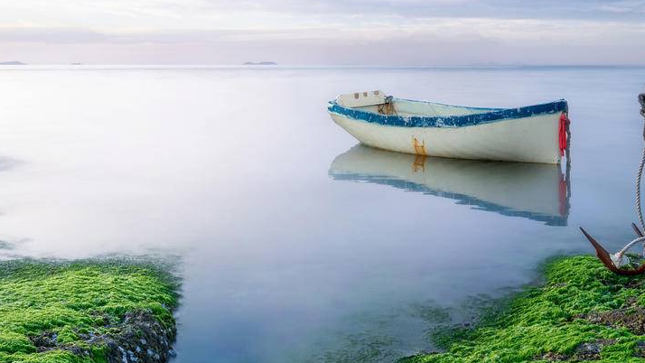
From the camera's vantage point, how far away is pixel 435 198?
52.4 ft

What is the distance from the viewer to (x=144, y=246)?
12.1m

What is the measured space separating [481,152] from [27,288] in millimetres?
14485

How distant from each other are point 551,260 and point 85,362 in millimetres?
7703

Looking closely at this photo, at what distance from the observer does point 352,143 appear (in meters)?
27.1

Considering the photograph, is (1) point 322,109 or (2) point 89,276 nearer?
(2) point 89,276

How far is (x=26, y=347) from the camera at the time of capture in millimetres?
6553

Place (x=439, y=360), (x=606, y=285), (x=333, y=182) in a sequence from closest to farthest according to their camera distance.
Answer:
(x=439, y=360) < (x=606, y=285) < (x=333, y=182)

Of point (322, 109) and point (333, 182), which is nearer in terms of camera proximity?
point (333, 182)

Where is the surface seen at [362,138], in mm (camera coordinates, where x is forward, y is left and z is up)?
(24041, -1682, 1771)

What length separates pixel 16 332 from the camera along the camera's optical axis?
6877 millimetres

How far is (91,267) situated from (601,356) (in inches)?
325

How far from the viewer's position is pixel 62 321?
734 centimetres

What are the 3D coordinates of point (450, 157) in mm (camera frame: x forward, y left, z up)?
(20612, -4531, 860)

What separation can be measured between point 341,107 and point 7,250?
14.4 meters

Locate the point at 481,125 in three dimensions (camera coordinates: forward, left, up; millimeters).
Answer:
(18615, -5124, 1789)

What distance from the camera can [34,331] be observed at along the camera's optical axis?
7.02m

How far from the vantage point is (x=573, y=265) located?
31.6 ft

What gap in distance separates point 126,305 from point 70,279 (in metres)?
1.78

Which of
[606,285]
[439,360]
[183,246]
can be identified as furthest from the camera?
[183,246]

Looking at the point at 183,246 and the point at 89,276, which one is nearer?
the point at 89,276

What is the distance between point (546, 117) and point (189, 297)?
41.8ft

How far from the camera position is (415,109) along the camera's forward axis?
26862mm
